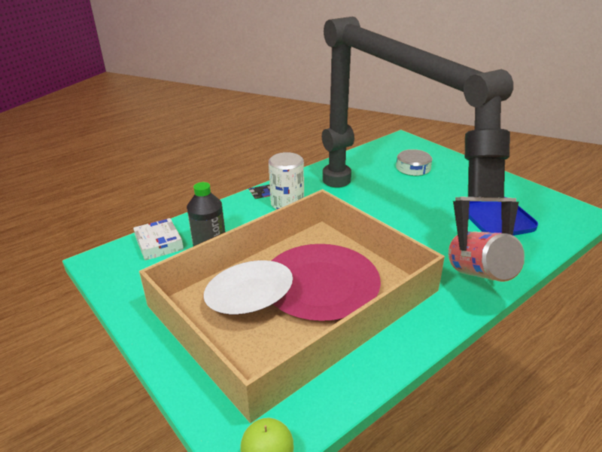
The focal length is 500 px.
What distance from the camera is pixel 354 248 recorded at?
0.979 metres

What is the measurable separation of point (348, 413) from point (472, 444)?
107.6 cm

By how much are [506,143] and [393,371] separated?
393 mm

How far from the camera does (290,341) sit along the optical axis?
779mm

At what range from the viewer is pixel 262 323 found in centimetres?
81.2

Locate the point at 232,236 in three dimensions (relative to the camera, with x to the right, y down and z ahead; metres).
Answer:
(-0.123, 0.018, 0.909)

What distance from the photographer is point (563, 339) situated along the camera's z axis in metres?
1.903

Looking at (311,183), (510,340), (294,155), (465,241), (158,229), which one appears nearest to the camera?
(465,241)

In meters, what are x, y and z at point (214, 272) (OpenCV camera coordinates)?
(-0.158, 0.084, 0.917)

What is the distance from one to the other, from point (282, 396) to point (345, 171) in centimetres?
62.1

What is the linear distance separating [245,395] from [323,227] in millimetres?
471

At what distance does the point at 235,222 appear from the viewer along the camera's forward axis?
1066 millimetres

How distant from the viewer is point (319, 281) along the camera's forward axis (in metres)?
0.892

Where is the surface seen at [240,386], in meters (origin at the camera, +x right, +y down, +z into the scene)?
(-0.077, 0.203, 0.639)

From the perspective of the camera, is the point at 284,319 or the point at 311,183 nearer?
the point at 284,319

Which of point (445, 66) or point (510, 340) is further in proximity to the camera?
point (510, 340)

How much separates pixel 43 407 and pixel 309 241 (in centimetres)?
125.1

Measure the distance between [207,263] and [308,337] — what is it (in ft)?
0.770

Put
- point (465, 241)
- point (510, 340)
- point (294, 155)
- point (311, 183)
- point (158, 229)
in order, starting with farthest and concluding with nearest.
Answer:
point (510, 340)
point (311, 183)
point (294, 155)
point (158, 229)
point (465, 241)

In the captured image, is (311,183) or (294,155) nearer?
(294,155)

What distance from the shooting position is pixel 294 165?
1042 millimetres

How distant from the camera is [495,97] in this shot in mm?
799

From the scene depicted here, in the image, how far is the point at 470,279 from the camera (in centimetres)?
90.2
